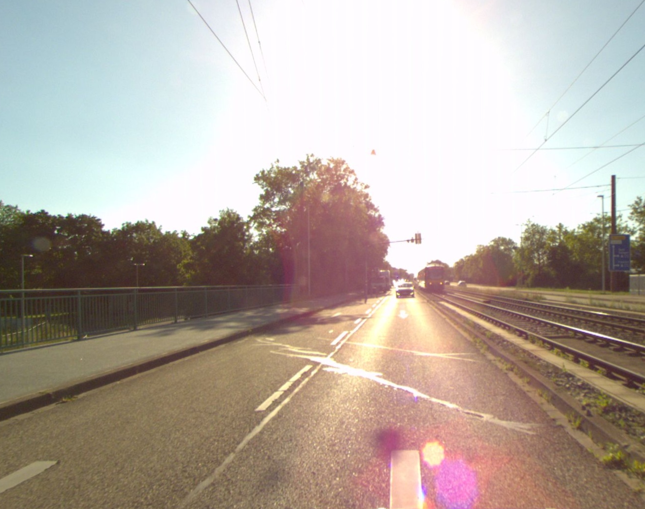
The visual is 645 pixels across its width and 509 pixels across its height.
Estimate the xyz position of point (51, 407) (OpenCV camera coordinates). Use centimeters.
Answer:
(-361, 212, 676)

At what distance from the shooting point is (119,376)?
8377mm

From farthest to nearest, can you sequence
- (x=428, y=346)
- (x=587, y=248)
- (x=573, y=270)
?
(x=573, y=270) → (x=587, y=248) → (x=428, y=346)

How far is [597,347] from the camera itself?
384 inches

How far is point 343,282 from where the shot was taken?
62881mm

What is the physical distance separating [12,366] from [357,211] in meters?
49.7

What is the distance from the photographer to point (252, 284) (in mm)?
29571

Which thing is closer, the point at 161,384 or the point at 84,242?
the point at 161,384

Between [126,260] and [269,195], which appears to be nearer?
[269,195]

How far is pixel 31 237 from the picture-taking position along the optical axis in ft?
250

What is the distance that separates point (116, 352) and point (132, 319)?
12.8ft

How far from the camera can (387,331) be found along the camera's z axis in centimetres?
1476

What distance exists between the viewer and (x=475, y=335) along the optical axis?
1142 centimetres

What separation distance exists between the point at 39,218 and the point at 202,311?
69918 mm

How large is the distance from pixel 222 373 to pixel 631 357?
8.24 meters

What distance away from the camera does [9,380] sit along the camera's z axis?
8.30m

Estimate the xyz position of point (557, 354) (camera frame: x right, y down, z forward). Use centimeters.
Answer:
(499, 210, 868)

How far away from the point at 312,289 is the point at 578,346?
124 ft

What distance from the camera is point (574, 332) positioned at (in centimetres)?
1245

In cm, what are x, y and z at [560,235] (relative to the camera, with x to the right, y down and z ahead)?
(4103, -349, 7164)

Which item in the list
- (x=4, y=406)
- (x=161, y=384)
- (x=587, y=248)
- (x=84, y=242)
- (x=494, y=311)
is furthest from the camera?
(x=84, y=242)

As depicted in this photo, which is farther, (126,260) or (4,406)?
(126,260)

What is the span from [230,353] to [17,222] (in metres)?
87.2
